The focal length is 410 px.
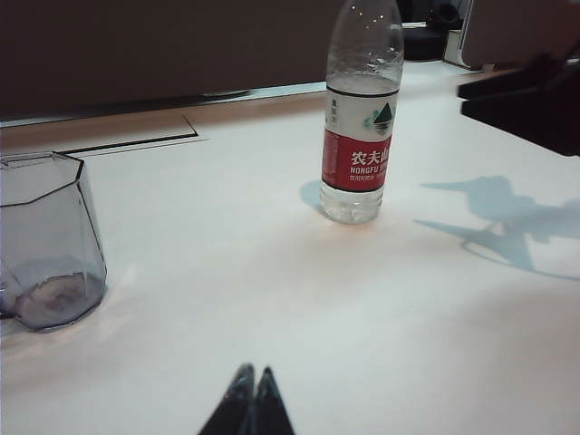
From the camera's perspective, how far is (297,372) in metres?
0.26

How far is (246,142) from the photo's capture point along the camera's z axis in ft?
1.89

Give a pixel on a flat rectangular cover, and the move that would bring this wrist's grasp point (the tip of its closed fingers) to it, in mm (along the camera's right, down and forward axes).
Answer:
(118,137), offset (-243, -152, 486)

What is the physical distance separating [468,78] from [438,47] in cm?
16.3

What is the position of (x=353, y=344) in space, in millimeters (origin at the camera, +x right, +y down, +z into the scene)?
(38, 86, 282)

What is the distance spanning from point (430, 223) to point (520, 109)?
5.41 inches

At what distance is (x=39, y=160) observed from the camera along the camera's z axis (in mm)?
287

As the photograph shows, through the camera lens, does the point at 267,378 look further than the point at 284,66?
No

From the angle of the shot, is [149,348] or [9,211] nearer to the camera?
[9,211]

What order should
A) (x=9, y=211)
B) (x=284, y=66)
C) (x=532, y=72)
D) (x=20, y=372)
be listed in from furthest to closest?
(x=284, y=66), (x=532, y=72), (x=20, y=372), (x=9, y=211)

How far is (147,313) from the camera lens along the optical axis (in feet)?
0.99

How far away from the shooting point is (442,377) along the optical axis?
26.2 cm

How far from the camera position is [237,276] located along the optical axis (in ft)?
1.11

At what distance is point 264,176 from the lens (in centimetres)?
49.3

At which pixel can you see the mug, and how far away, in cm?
(45, 246), 25.2 cm

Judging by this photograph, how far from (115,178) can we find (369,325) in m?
0.34

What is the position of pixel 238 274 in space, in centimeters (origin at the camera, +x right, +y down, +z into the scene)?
(-4.9, 4.6, 34.2)

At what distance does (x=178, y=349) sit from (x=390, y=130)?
0.25 metres

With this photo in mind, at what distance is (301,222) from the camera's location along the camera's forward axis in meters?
0.41
